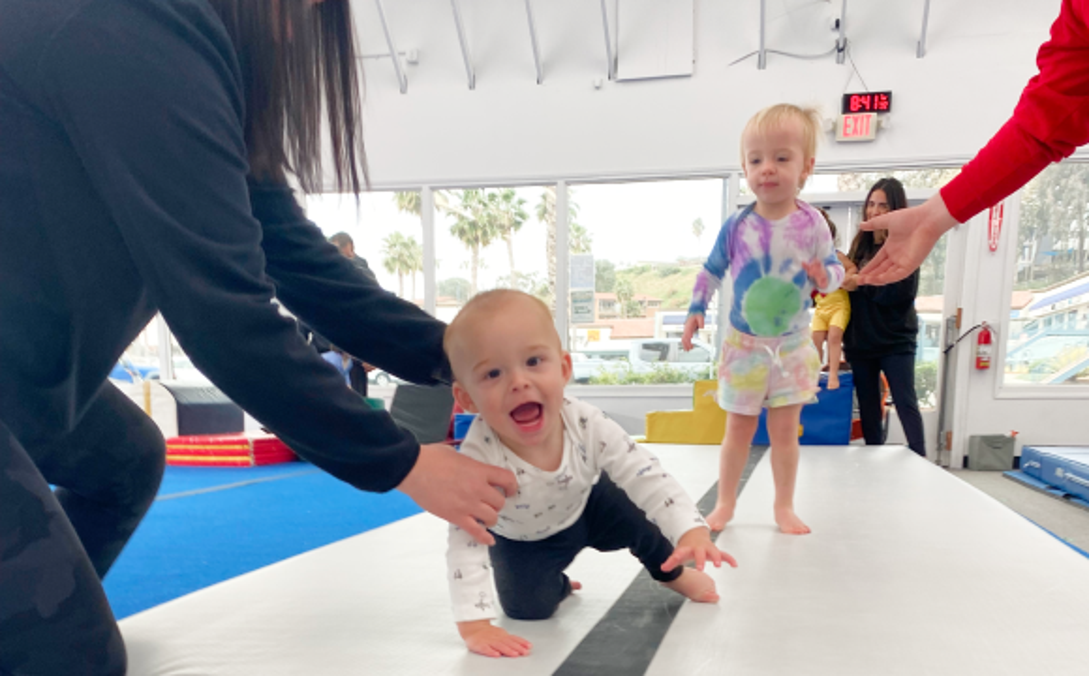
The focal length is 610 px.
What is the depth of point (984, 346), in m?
4.285
